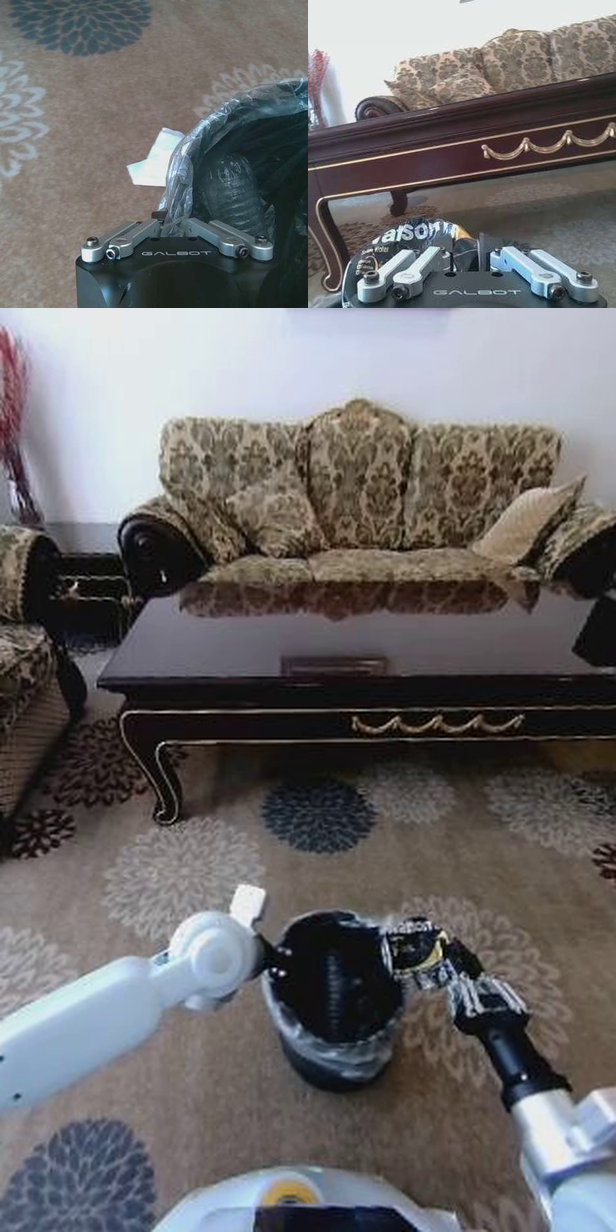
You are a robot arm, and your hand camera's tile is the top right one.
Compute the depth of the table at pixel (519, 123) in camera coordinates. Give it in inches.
33 in
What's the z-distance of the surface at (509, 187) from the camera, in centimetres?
180 cm
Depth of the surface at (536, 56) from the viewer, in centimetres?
251 cm
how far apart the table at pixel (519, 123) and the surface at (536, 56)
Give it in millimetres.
1844 mm
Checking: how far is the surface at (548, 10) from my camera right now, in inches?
107 in
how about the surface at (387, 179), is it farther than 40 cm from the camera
Yes
